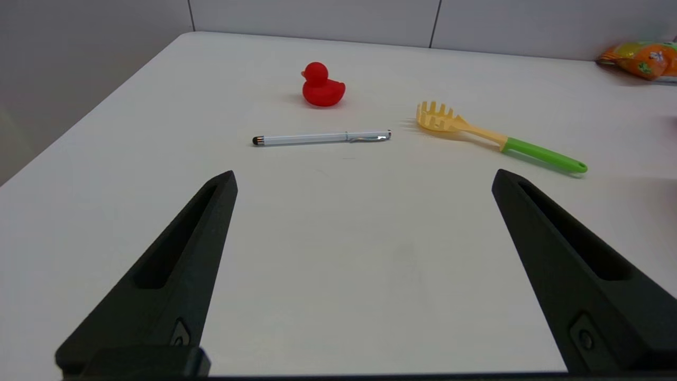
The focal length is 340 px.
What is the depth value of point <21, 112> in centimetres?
67.2

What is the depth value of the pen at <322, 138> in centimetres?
34.1

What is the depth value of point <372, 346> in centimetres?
19.1

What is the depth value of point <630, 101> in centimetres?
47.7

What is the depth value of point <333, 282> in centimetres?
22.1

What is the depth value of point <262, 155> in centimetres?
32.1

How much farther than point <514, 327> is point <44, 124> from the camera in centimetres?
48.5

